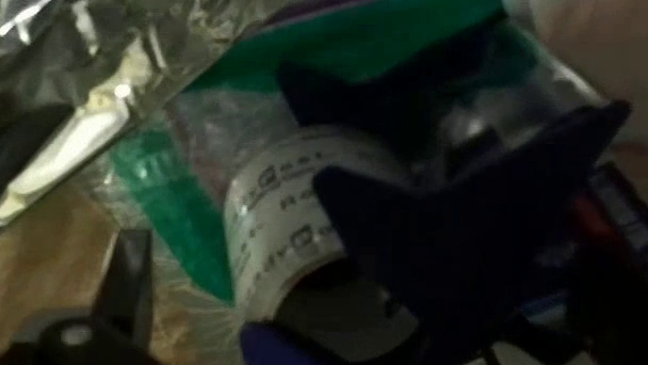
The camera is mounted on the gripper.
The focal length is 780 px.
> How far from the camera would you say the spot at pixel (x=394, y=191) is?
0.15 meters
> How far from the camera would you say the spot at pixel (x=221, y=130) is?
0.20 meters
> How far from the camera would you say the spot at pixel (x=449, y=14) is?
0.19 meters
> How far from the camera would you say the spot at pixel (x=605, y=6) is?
0.17 meters
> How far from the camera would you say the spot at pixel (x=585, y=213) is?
0.17 meters
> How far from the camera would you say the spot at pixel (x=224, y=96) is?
0.19 meters
